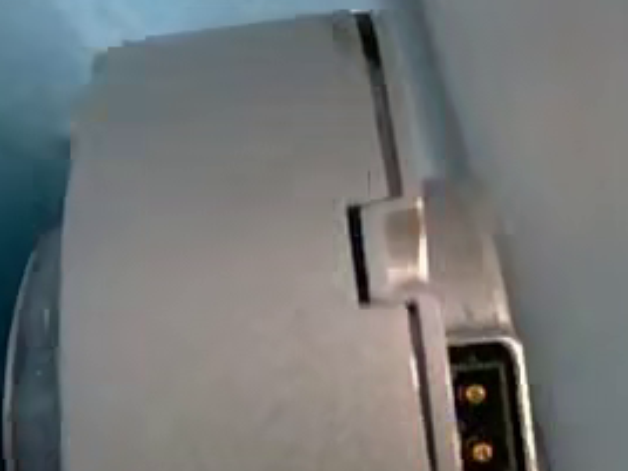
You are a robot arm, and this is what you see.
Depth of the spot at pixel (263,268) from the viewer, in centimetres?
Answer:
I'd estimate 7 cm.
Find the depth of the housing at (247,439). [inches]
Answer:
Looks like 3 in.
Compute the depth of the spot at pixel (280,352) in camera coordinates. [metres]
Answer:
It's roughly 0.07 m from the lens.
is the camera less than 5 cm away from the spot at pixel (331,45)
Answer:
No.
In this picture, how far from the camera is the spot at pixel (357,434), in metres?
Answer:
The depth is 0.07 m.
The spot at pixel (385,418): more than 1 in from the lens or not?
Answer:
Yes.
